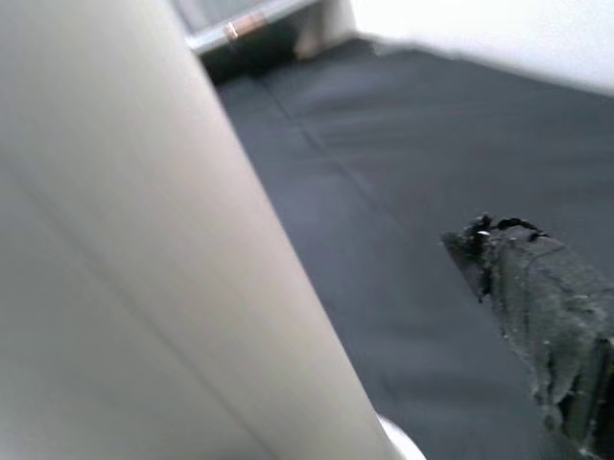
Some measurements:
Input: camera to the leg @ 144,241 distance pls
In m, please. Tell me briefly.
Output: From the viewpoint of this photo, the leg @ 144,241 is 0.049 m away.
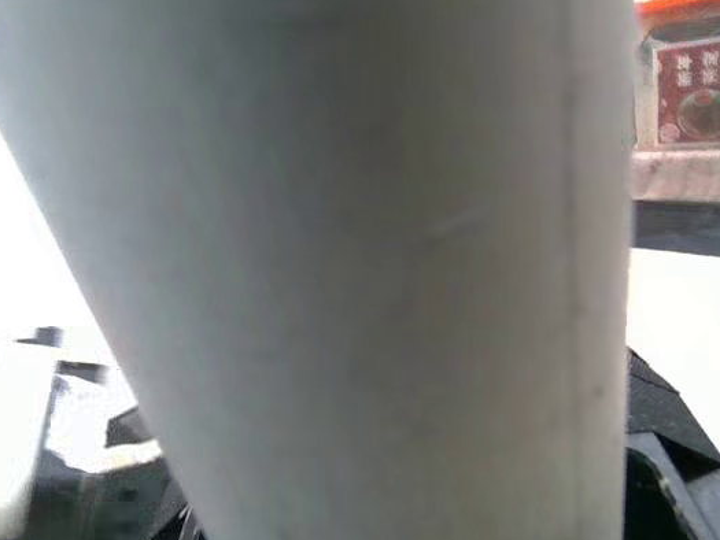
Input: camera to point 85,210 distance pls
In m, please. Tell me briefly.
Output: From the viewpoint of this photo, point 85,210 is 0.047 m away.
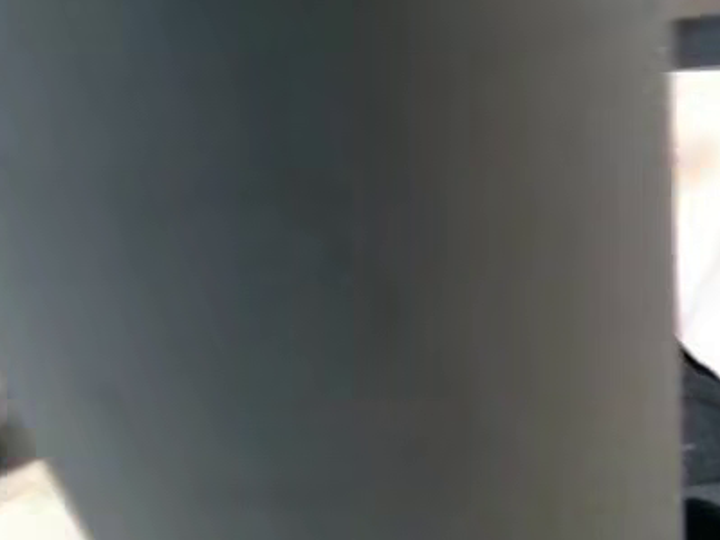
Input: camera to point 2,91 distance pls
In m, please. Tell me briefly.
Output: From the viewpoint of this photo, point 2,91 is 0.042 m away.
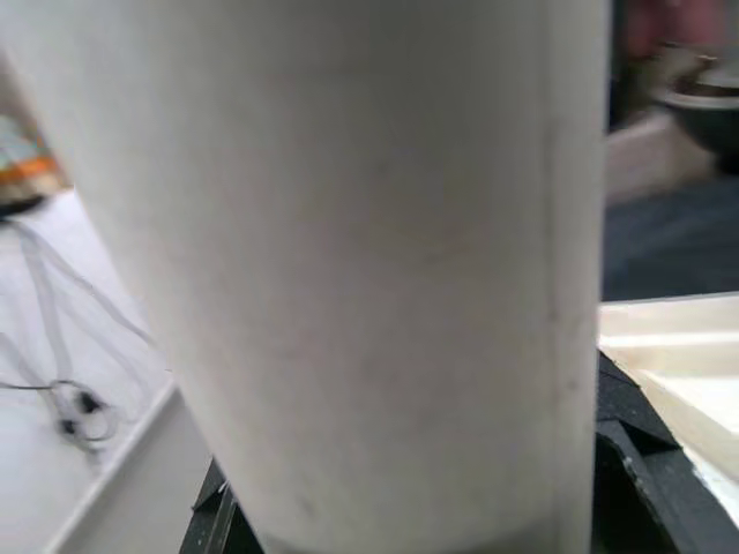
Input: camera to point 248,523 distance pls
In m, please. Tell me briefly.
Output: From the viewpoint of this photo, point 248,523 is 0.066 m away.
